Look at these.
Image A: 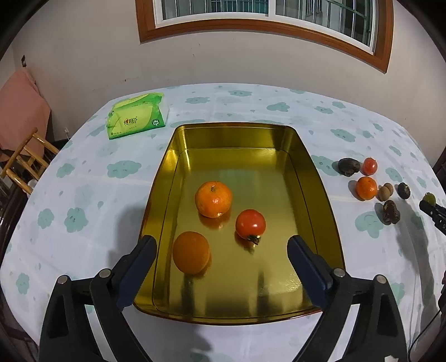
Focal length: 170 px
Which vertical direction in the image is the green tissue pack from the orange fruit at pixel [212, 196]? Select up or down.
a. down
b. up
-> b
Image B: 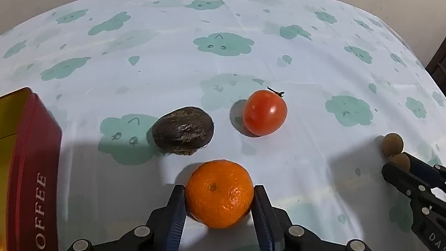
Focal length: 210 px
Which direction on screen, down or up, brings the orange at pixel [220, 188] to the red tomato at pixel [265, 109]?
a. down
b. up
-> b
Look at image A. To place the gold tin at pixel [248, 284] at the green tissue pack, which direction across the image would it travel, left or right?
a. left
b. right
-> a
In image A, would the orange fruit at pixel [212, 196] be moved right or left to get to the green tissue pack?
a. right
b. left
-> b
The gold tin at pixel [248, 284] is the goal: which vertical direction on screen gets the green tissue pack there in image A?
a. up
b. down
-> b
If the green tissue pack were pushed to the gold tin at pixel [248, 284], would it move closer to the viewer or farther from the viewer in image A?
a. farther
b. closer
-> b
